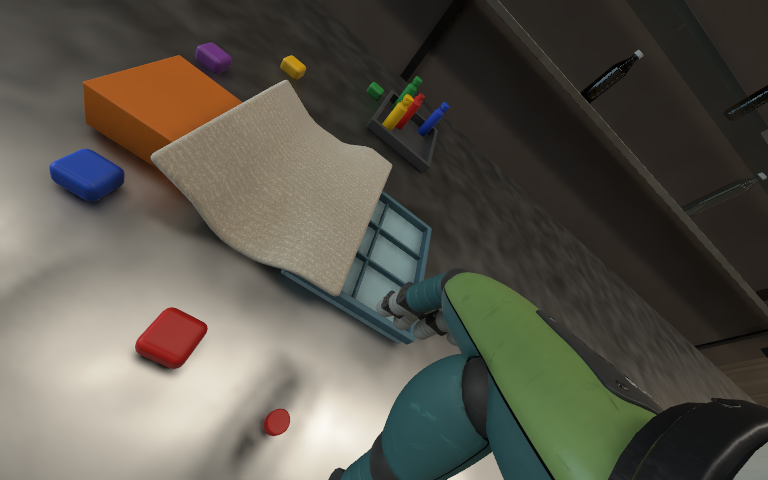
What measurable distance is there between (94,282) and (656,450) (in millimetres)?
307

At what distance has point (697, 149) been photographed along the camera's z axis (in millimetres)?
1699

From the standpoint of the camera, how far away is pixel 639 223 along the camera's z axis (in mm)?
2064

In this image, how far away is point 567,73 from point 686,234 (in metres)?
1.46

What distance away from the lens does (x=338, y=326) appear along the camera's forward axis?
0.32 m

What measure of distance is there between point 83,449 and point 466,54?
1966 millimetres

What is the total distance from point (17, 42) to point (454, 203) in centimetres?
62.1

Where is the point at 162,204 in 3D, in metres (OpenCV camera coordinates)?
(-0.205, -0.033, 0.275)

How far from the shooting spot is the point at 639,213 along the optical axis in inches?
79.44

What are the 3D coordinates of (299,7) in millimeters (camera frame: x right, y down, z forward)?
(-199, -547, 698)

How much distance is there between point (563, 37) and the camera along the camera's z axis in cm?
150.5

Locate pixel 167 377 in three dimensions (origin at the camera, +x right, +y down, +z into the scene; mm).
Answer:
(-156, 99, 213)

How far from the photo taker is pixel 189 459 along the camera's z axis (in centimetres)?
19.8

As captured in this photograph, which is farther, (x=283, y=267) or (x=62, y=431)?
(x=283, y=267)

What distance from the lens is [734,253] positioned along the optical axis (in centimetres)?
205.8

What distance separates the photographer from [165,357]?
20.3 cm

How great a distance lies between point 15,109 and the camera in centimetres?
24.5

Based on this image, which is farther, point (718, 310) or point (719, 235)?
point (718, 310)

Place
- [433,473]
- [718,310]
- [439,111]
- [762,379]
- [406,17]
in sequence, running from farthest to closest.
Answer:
1. [762,379]
2. [718,310]
3. [406,17]
4. [439,111]
5. [433,473]

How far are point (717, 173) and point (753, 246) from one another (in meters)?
0.71

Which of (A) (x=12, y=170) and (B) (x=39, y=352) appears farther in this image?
(A) (x=12, y=170)

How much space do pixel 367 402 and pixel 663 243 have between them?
2.73 meters

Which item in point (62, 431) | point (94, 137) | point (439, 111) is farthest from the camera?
point (439, 111)
